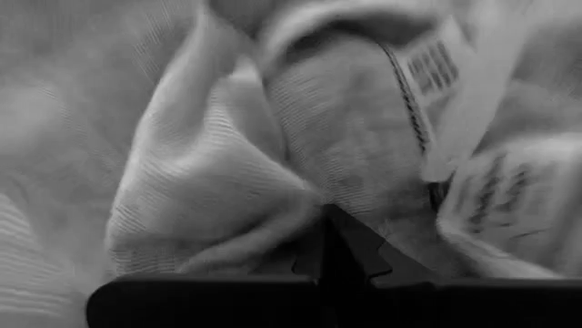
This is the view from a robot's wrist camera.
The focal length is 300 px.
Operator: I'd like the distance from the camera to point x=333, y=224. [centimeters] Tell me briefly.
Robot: About 8.5cm from the camera.
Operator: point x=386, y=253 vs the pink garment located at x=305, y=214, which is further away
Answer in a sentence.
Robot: The pink garment located at x=305, y=214 is deeper.
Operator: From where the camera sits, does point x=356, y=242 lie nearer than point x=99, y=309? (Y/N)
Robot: N
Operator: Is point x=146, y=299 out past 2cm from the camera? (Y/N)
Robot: Y
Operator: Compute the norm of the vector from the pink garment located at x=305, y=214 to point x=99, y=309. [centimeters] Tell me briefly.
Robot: 6.0cm
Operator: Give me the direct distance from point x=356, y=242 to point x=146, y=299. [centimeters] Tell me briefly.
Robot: About 5.0cm apart.
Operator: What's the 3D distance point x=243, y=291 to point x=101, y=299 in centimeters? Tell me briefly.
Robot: Close to 1.7cm.
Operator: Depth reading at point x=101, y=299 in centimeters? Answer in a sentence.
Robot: Point x=101, y=299 sits about 3.5cm away.
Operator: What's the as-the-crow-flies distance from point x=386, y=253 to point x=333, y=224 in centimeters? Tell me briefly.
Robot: ~2.1cm
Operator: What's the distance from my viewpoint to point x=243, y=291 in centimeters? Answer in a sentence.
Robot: Point x=243, y=291 sits about 3.5cm away.
